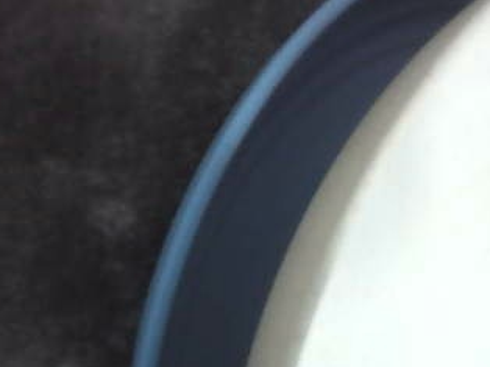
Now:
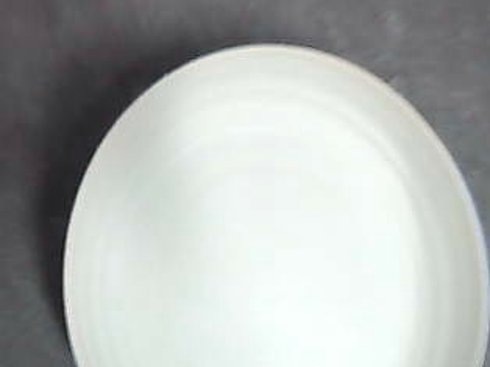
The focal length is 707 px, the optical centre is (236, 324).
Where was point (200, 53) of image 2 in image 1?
out of view
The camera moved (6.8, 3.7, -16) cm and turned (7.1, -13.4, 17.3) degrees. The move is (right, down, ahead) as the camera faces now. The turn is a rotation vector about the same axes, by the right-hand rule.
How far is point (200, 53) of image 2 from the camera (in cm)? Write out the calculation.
Match in image 1: out of view, so can't triangulate
Depth ~ 32.0 cm
